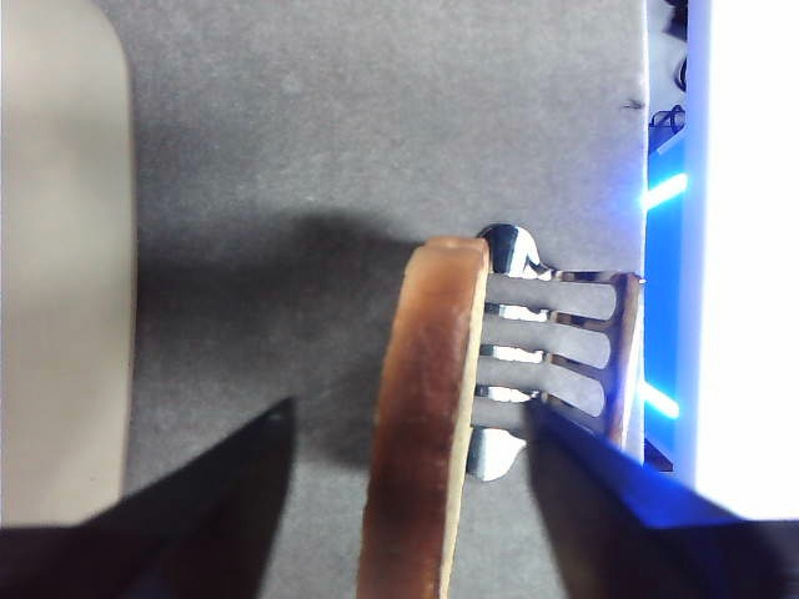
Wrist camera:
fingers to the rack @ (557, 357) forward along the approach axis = 129 millimeters
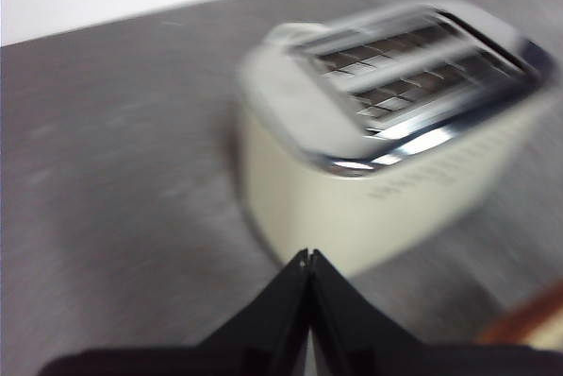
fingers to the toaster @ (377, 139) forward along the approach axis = 165 millimeters
